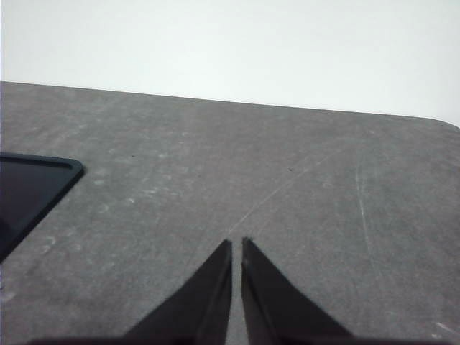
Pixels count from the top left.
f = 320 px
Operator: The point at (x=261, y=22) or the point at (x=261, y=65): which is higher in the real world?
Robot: point at (x=261, y=22)
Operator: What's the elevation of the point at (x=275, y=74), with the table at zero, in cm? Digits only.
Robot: 7.0
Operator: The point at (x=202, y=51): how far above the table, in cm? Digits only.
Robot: 10.1
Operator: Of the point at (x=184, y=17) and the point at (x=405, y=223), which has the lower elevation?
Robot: point at (x=405, y=223)
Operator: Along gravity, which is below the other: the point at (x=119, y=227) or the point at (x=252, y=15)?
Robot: point at (x=119, y=227)
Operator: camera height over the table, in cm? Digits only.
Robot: 22.3
